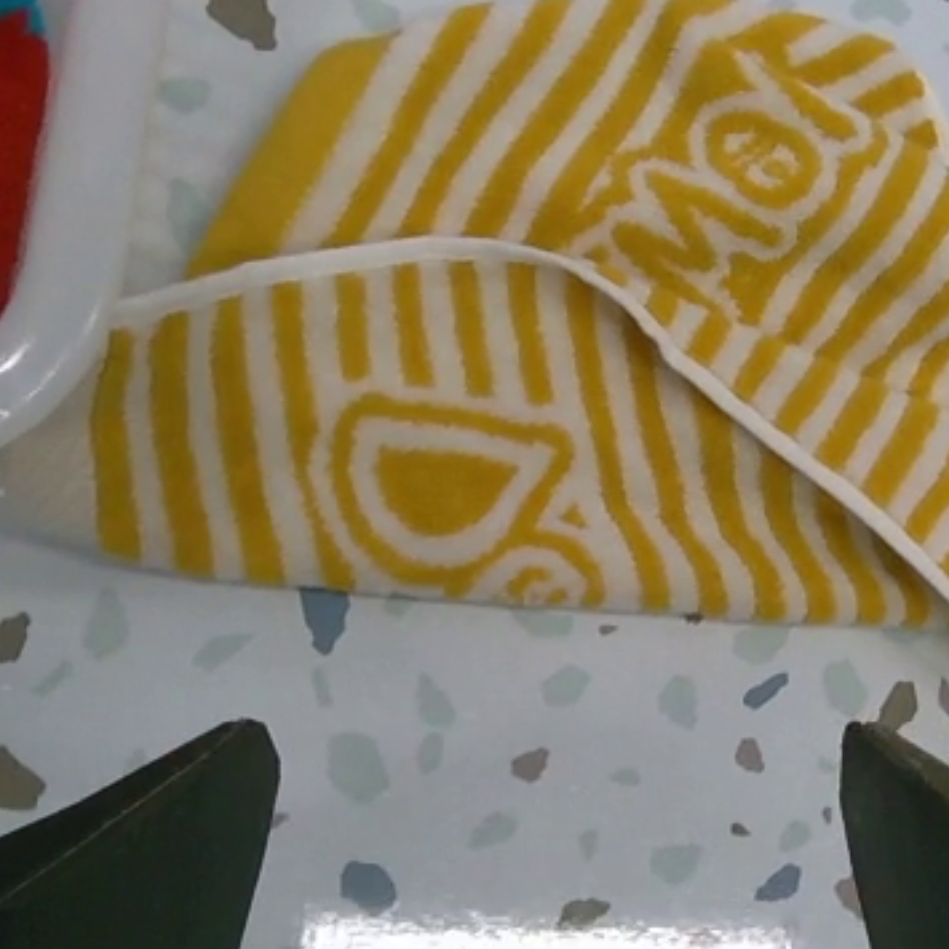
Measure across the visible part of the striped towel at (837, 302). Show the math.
True span ≈ 17.7 cm
Endpoints: (746, 618), (907, 63)
Span in pixels = √((907 - 746)² + (618 - 63)²) = 578 px
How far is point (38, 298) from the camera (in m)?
0.160
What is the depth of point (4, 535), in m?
0.249
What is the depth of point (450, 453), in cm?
27.3
